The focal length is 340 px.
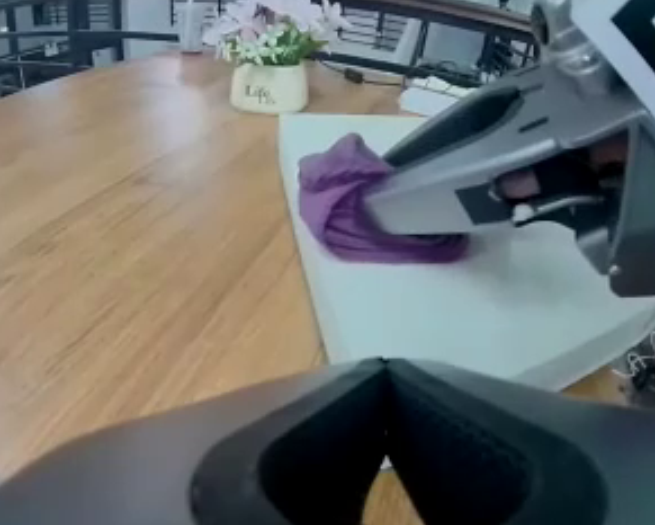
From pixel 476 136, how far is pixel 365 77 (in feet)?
2.456

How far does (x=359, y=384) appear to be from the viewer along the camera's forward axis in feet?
0.322

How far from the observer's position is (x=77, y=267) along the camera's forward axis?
24.1cm

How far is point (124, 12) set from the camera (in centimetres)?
464.8

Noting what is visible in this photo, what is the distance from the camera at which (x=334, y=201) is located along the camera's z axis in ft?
0.548

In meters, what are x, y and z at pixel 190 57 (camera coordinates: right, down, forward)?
(-0.389, -0.531, 0.789)

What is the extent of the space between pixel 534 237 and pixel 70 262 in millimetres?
342

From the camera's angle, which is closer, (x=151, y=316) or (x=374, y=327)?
(x=374, y=327)

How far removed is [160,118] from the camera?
462 millimetres

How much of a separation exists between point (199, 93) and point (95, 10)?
6.652 meters

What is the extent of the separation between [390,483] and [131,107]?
0.600 meters

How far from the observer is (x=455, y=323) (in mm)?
155

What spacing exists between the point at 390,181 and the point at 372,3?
0.971 m

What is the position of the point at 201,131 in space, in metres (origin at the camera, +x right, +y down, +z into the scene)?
(-0.178, -0.173, 0.437)

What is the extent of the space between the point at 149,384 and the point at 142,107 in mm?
483

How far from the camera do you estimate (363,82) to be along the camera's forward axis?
2.353ft

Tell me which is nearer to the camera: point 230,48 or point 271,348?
point 271,348

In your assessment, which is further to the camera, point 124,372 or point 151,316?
point 151,316

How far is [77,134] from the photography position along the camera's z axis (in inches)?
15.90

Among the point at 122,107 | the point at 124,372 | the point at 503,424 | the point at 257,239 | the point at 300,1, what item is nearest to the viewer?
the point at 503,424

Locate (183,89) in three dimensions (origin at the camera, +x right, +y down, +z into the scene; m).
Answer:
(-0.285, -0.317, 0.576)

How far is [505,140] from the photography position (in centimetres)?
10.8

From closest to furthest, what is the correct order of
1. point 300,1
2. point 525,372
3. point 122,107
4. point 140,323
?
point 525,372 < point 140,323 < point 300,1 < point 122,107
